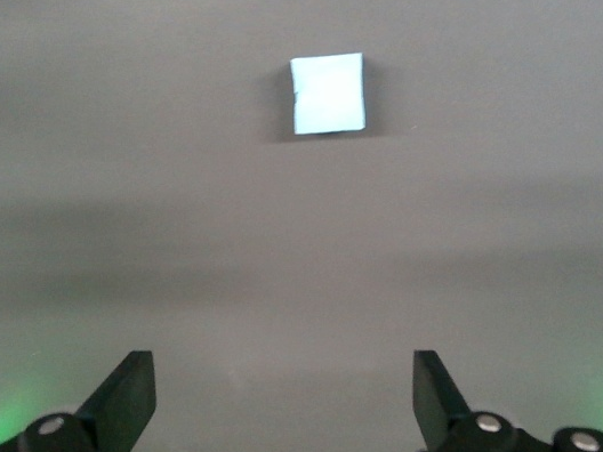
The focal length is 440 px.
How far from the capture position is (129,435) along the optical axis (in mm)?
135

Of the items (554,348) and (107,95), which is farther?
(554,348)

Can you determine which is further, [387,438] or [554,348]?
[387,438]

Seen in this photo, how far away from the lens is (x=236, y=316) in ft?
1.673

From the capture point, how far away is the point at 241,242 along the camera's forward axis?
18.76 inches

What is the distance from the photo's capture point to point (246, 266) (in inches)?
19.16

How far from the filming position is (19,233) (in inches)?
18.89

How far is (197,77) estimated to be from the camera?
415 mm

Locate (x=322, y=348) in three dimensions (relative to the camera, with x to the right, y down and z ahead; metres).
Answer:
(0.025, 0.144, 0.523)

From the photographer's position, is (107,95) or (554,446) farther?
(107,95)

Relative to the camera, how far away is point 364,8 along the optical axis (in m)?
0.388

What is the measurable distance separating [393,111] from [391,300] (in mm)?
209

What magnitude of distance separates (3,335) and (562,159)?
2.140 ft

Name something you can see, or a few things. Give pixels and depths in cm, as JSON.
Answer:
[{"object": "blue block", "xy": [327, 94], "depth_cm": 37.6}]

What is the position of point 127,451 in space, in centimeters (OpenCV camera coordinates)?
(-5.1, 6.6, 13.0)

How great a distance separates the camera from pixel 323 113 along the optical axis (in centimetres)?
38.0

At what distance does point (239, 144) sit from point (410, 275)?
23.1 cm

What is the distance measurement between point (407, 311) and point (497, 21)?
0.308 meters
